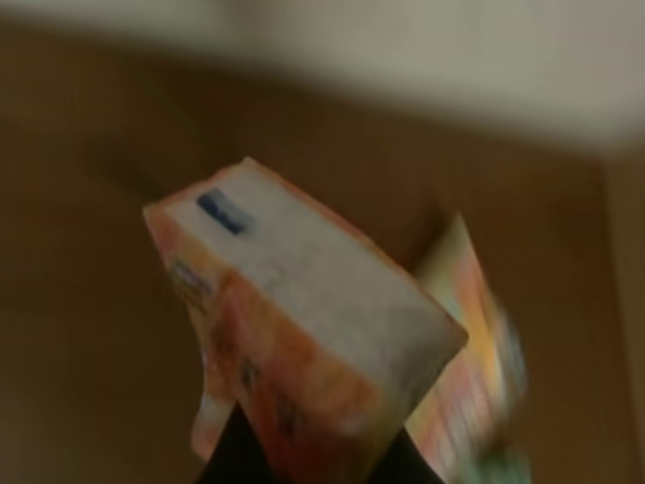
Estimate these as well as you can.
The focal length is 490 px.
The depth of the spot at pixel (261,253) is 83mm.
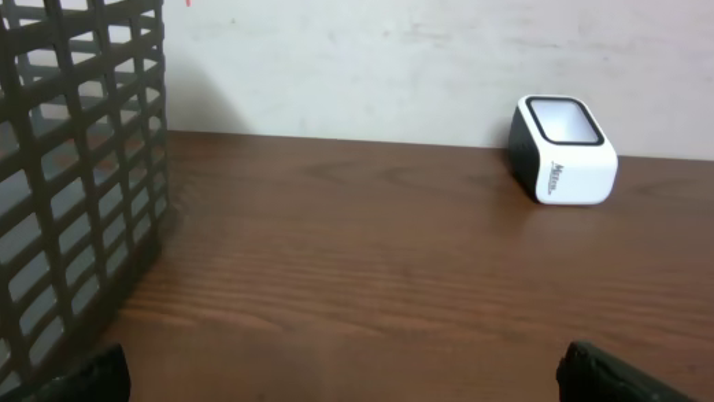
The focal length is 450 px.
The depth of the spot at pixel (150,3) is 287mm.
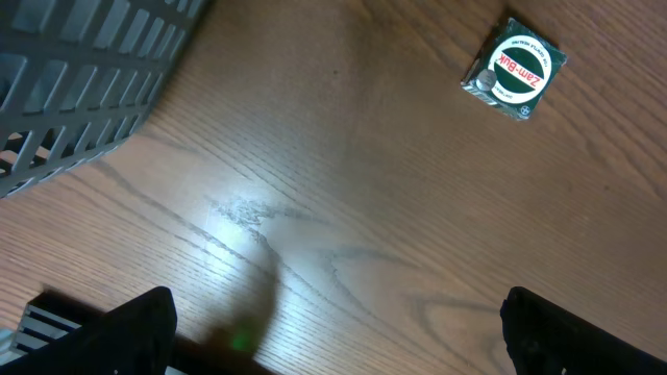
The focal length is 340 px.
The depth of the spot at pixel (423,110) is 317mm.
